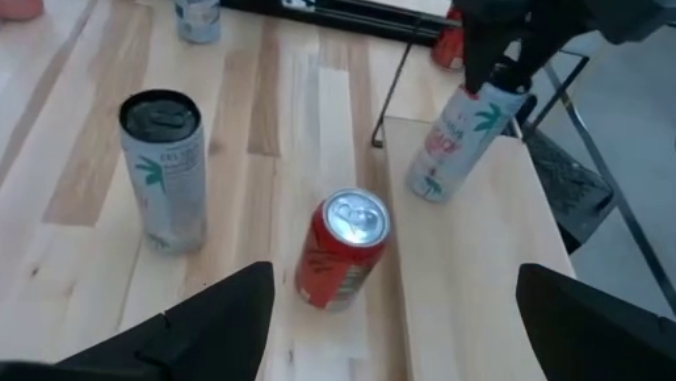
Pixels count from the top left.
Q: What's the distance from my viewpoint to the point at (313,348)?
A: 38.5 cm.
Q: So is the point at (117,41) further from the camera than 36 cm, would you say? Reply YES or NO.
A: YES.
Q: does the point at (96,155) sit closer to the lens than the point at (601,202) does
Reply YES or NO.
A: YES.
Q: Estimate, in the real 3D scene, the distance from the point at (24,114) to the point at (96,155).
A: 9.4 cm.
